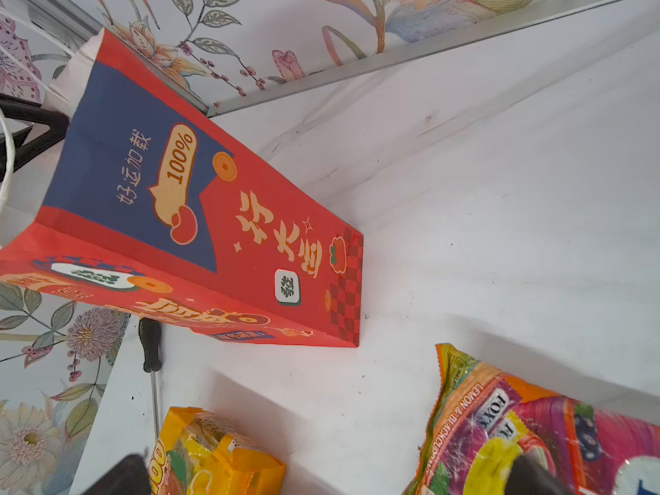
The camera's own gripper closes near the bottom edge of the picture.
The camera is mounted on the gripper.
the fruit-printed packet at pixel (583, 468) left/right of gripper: right
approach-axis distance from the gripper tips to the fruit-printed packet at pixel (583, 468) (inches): 2.9
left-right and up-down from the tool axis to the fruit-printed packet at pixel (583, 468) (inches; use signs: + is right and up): [5.8, -3.9]
